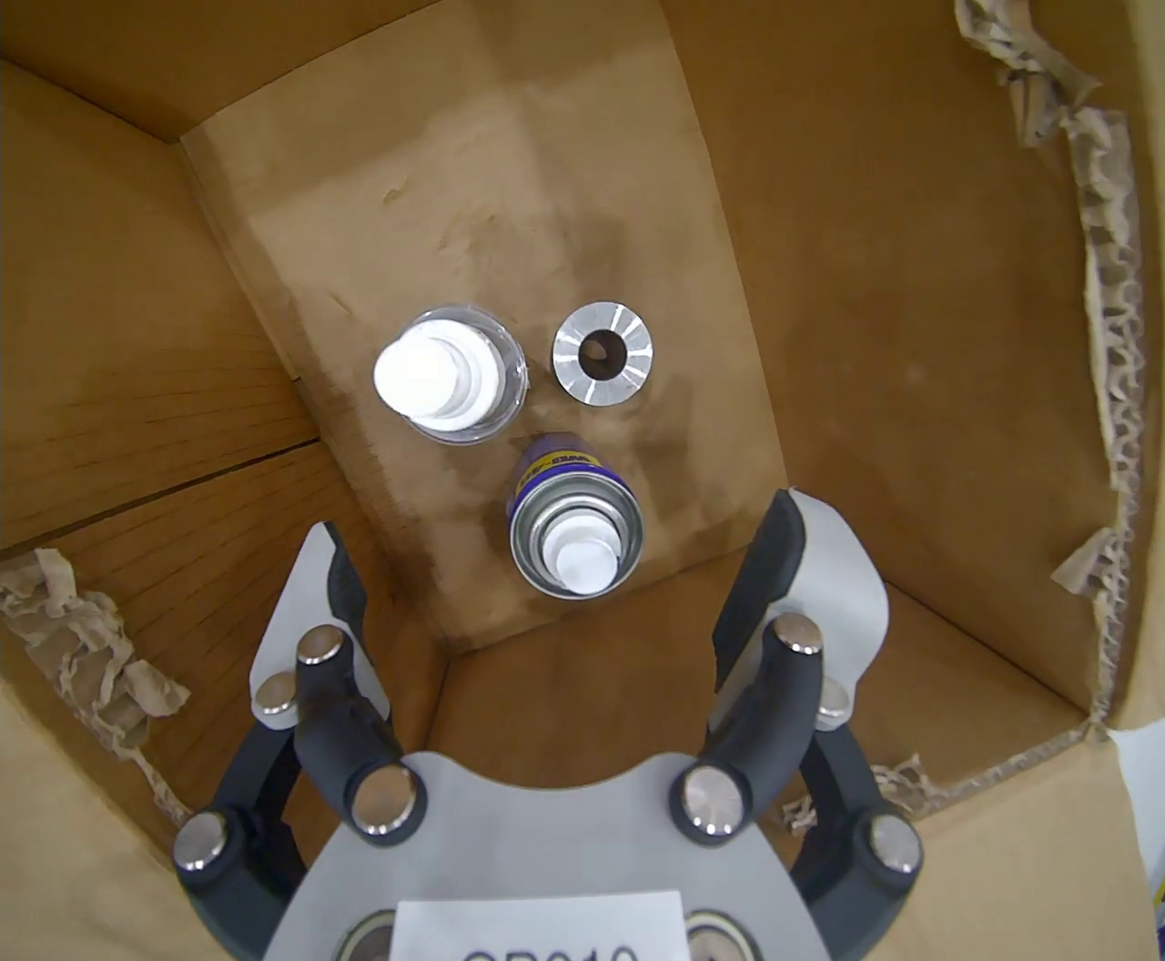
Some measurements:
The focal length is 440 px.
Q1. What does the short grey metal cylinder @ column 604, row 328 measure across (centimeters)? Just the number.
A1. 4.1

